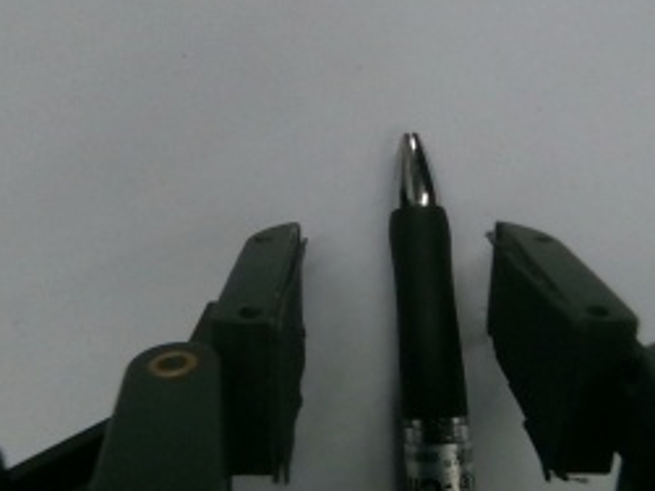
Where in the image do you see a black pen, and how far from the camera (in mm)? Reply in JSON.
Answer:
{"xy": [426, 356], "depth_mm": 101}

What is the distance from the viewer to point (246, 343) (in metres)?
0.069

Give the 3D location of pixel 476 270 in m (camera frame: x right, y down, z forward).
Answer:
(0.030, 0.005, 0.114)

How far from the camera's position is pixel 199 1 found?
0.125 meters

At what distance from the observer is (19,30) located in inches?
4.82

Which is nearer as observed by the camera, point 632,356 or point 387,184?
point 632,356

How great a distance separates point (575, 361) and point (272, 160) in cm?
7.2

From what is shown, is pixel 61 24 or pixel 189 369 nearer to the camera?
pixel 189 369

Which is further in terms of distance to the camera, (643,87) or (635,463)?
(643,87)

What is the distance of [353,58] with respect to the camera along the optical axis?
12.3cm

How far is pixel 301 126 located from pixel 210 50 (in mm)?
27

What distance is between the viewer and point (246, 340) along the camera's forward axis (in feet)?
0.228

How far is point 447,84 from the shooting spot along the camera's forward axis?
0.122 m

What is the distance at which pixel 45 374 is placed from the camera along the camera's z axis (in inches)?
4.23

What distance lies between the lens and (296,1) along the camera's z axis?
4.95 inches

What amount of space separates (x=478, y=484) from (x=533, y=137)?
0.071 m

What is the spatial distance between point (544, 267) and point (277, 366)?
3.9cm

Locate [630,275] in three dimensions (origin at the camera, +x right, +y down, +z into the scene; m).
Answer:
(0.062, 0.006, 0.114)
